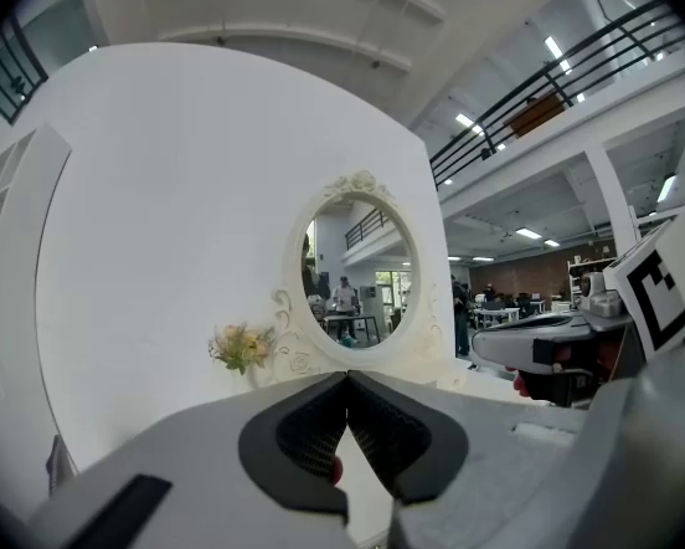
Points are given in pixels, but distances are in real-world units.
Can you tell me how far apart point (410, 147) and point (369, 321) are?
933 mm

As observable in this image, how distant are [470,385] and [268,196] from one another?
1.017m

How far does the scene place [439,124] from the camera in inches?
142.26

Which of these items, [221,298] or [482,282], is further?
[482,282]

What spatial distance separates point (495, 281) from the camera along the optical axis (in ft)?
16.832

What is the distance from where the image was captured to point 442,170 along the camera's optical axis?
2772 mm

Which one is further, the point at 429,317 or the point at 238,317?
the point at 429,317

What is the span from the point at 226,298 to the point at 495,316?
20.242 feet

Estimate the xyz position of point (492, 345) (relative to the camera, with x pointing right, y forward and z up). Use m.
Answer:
(0.132, 0.133, -0.063)

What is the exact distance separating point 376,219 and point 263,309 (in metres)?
0.530

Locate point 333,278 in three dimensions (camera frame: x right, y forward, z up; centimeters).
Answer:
(-3.1, 62.5, -1.5)

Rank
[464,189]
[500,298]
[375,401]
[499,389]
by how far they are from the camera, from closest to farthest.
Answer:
[375,401] < [499,389] < [464,189] < [500,298]

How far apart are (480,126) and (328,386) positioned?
3.821 meters

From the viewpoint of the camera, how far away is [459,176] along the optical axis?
238.0 cm

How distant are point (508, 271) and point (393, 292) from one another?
6.506 metres

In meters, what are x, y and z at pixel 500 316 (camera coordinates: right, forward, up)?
(4.477, 4.291, -1.186)

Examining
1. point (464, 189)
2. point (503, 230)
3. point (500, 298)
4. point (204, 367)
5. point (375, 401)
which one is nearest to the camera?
point (375, 401)

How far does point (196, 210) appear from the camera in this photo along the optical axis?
0.488 metres

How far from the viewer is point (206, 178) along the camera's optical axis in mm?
507

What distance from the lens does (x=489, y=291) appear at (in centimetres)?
472.8

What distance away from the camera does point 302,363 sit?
0.519m

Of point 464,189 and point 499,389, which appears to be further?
point 464,189

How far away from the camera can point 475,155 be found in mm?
2565
